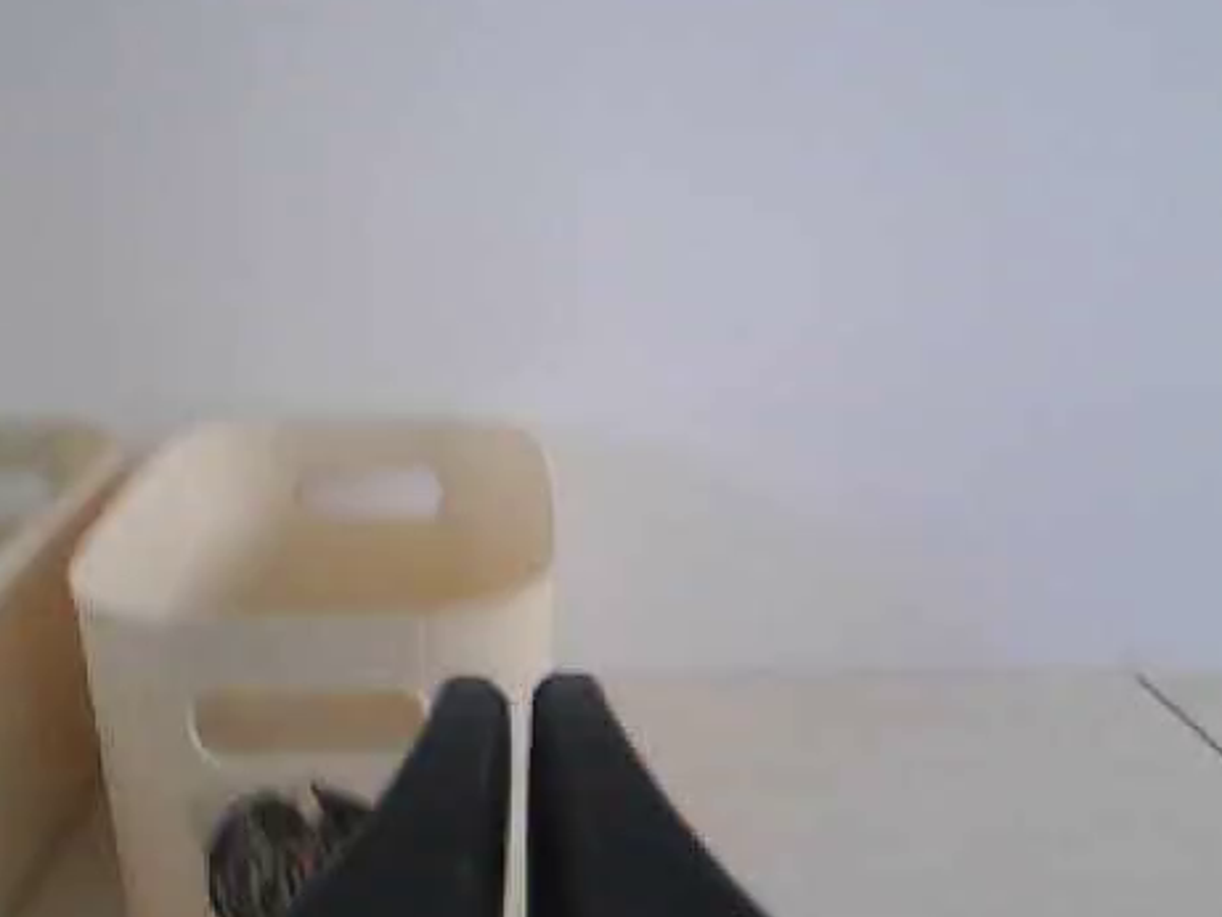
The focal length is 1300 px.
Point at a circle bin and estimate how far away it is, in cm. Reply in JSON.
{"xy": [284, 579], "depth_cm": 67.2}
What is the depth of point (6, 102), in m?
0.61
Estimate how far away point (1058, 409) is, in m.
0.67
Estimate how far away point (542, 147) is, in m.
0.62
